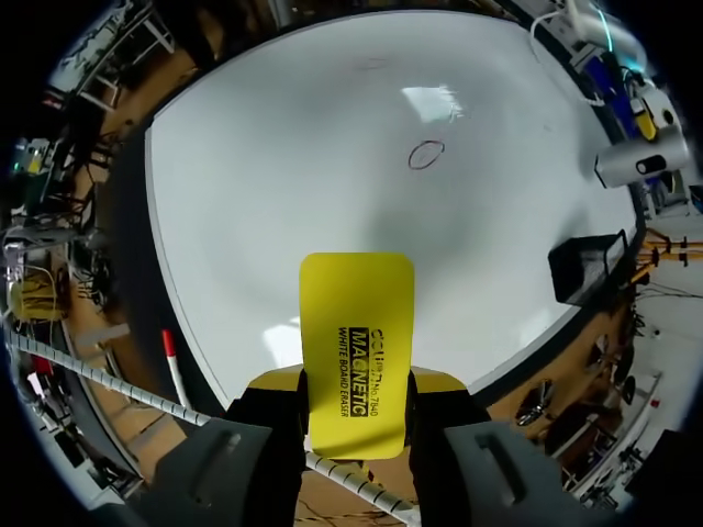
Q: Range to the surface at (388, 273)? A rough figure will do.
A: approx. 9 cm
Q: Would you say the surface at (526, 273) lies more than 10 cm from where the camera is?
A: yes
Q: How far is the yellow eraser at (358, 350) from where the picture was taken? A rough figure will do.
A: approx. 9 cm
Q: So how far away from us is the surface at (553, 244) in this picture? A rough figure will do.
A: approx. 22 cm
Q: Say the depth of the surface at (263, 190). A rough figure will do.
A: approx. 22 cm
